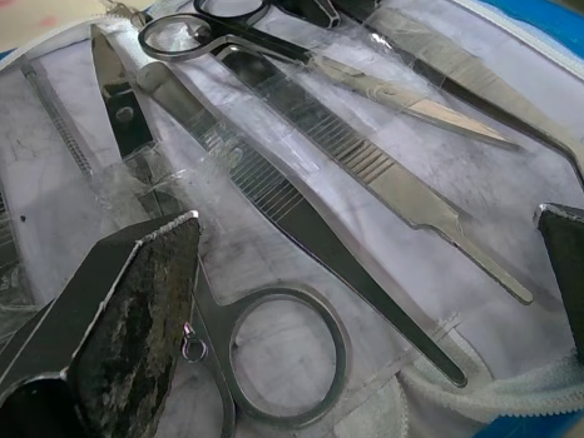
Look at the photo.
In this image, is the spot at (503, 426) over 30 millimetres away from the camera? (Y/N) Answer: Y
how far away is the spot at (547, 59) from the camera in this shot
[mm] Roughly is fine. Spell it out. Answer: One hundred sixteen millimetres
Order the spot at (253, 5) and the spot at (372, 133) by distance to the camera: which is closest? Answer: The spot at (372, 133)
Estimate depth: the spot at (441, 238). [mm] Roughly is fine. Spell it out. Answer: Ninety-eight millimetres
